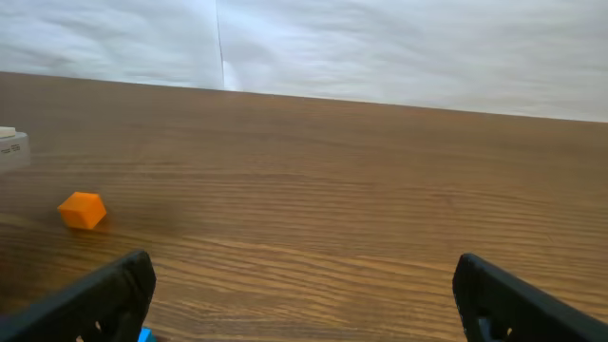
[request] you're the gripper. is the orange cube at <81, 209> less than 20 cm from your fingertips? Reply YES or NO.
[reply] NO.
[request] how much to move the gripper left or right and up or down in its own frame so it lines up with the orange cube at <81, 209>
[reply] 22.3 cm to the left, then 10.2 cm down.
